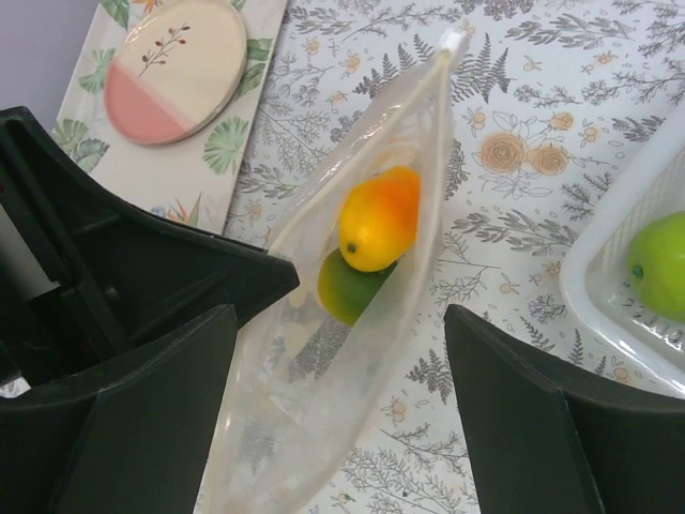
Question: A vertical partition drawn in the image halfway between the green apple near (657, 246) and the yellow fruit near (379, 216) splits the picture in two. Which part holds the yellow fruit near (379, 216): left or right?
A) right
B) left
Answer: B)

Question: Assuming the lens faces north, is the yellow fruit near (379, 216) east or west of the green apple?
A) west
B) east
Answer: A)

